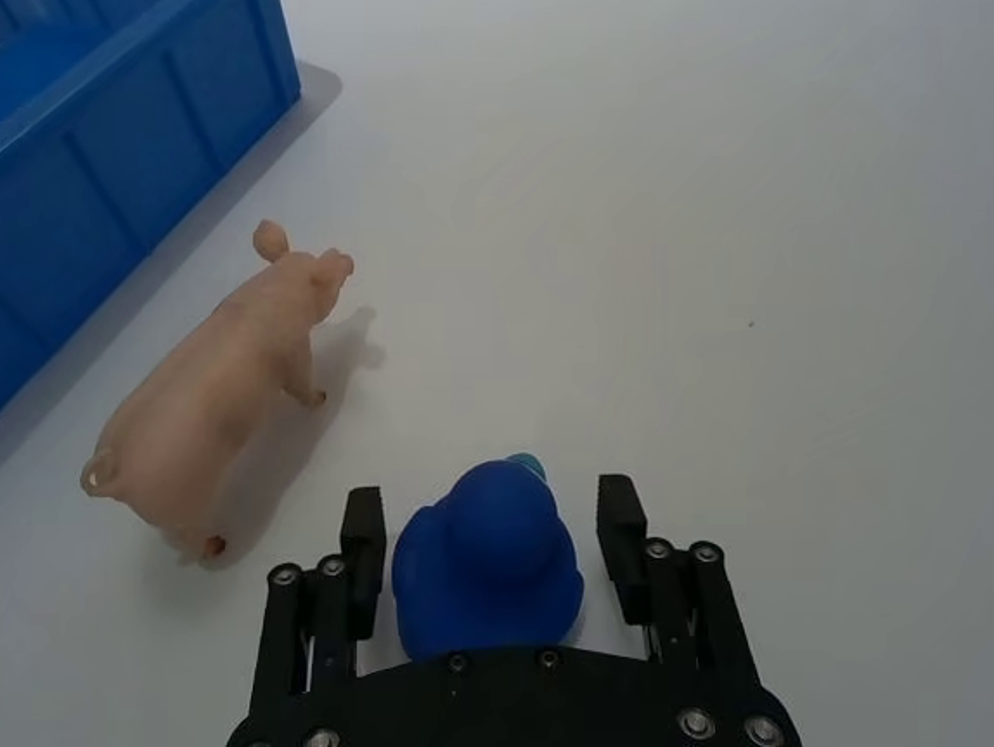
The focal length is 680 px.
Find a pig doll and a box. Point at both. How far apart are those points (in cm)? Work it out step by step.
Pig doll: at (205, 408), depth ~ 16.4 cm
Box: at (109, 45), depth ~ 20.9 cm
Difference across the image ~ 11.7 cm
Depth difference = 20.9 - 16.4 = 4.5 cm
Total distance = sqrt(difference across the image**2 + depth difference**2) = sqrt(11.7**2 + 4.5**2) = 12.5 cm
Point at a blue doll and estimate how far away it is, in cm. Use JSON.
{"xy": [490, 571], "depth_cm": 15.4}
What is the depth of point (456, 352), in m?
0.227
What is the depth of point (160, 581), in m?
0.185
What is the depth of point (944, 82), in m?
0.297
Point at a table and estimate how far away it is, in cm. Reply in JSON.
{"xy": [700, 175], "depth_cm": 27.0}
